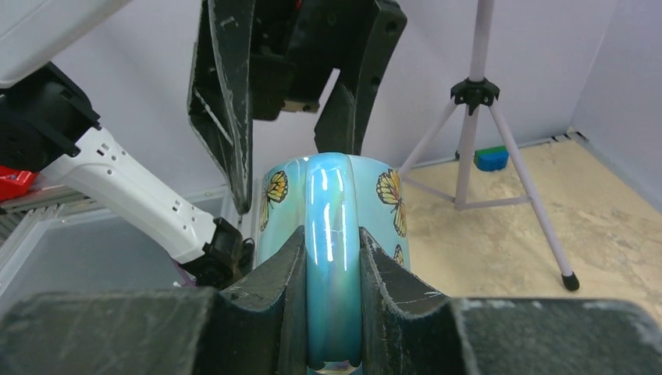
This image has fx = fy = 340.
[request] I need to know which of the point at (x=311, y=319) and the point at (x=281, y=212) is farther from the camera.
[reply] The point at (x=281, y=212).
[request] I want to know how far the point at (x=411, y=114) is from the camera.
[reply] About 72.5 centimetres.
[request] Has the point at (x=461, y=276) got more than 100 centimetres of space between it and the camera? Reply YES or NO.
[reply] NO.
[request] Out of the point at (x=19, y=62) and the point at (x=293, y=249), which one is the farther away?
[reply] The point at (x=19, y=62).
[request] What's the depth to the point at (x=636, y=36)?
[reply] About 59.5 centimetres.
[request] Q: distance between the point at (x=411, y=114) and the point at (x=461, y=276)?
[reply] About 35.5 centimetres.
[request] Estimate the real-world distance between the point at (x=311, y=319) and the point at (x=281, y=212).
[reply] About 7.0 centimetres.
